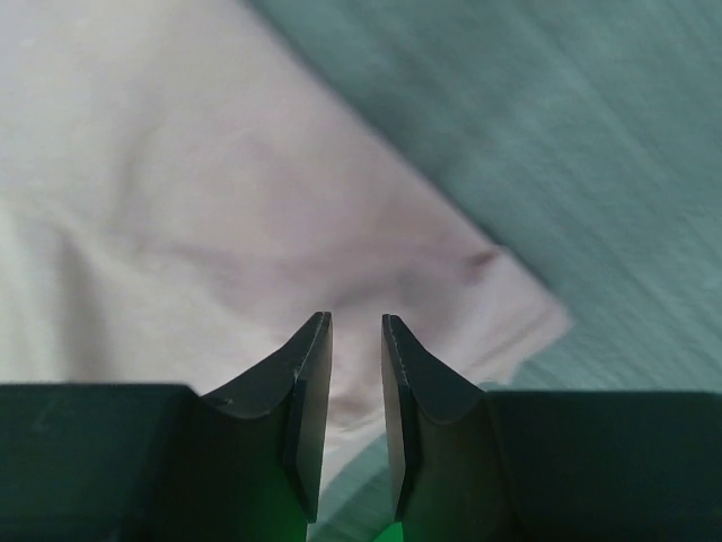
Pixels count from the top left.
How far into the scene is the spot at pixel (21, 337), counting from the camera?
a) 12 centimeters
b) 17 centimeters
b)
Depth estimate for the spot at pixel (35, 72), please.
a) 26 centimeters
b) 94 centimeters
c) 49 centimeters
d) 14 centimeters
d)
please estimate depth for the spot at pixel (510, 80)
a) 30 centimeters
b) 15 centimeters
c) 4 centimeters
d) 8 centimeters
b)
